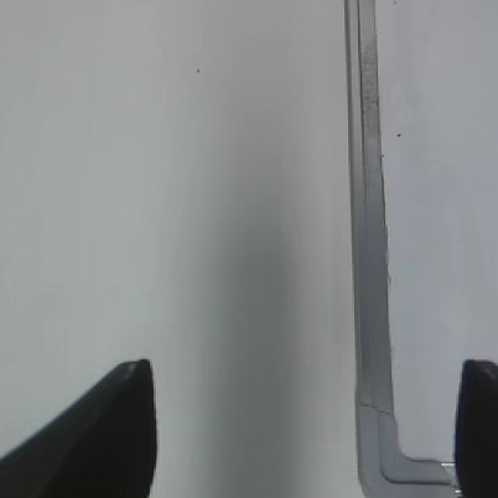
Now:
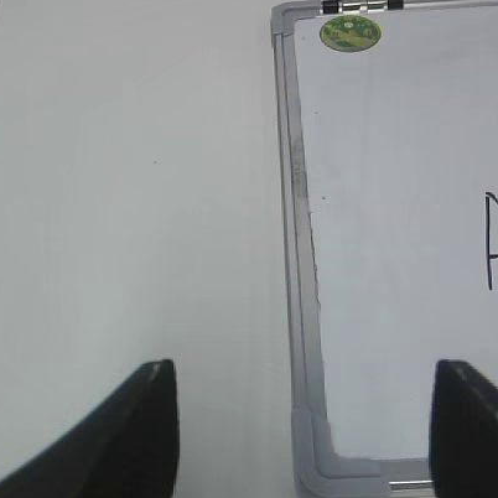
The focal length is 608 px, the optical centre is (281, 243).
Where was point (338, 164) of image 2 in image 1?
[419, 84]
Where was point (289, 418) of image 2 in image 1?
[354, 410]
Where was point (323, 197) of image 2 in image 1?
[399, 134]
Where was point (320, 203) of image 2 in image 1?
[394, 143]
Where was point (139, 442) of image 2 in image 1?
on the gripper
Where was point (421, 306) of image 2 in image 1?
out of view
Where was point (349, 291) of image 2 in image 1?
[424, 264]
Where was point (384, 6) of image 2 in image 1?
out of view
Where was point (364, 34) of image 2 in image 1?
out of view
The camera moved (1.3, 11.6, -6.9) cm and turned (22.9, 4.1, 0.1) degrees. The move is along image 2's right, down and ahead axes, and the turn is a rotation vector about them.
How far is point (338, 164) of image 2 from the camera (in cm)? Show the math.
Match in image 1: (419, 84)
Lens distortion: small
With the camera's turn undone = (419, 84) rotated by (-22.9, -4.1, -0.1) degrees = (371, 331)
Disparity in y = 331 - 164 = 167 px
Pixels from centre = 331 - 243 = 88 px
Depth = (focal length * move down - pixels from centre * move ahead) / disparity = (608 * 11.6 - 88 * (-6.9)) / 167 = (7052.8 - (-607.2)) / 167 = 7660 / 167 = 45.9 cm
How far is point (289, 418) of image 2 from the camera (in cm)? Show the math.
Match in image 1: (354, 410)
Lens distortion: small
With the camera's turn undone = (354, 410) rotated by (-22.9, -4.1, -0.1) degrees = (322, 720)
Disparity in y = 720 - 418 = 302 px
Pixels from centre = 720 - 243 = 477 px
Depth = (focal length * move down - pixels from centre * move ahead) / disparity = (608 * 11.6 - 477 * (-6.9)) / 302 = (7052.8 - (-3291.3)) / 302 = 10344.1 / 302 = 34.3 cm
